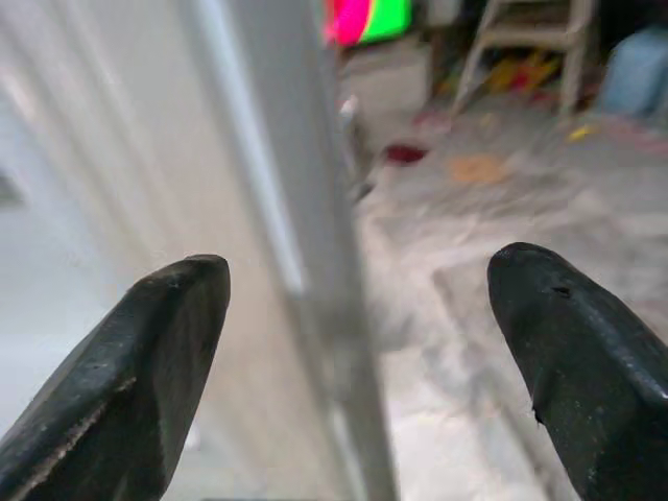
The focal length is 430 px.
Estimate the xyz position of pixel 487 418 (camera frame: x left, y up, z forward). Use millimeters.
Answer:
(-301, -337, 850)

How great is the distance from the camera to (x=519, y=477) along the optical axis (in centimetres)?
76.4

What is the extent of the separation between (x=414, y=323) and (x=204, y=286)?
1.010 meters

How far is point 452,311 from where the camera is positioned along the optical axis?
1.070 metres

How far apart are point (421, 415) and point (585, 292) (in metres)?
0.875

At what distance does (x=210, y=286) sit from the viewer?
0.087 meters

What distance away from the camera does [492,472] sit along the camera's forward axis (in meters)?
0.776

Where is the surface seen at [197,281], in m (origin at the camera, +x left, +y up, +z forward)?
(0.027, -0.006, 0.082)

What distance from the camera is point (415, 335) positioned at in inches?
40.36

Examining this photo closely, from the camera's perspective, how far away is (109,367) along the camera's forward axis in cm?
6.2

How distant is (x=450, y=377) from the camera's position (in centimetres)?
92.8

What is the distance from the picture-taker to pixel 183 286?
7.6 cm

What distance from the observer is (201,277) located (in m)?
0.084

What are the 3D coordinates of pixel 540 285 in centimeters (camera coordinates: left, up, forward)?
(-3.7, -0.6, 7.8)

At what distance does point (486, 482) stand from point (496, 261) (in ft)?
2.661
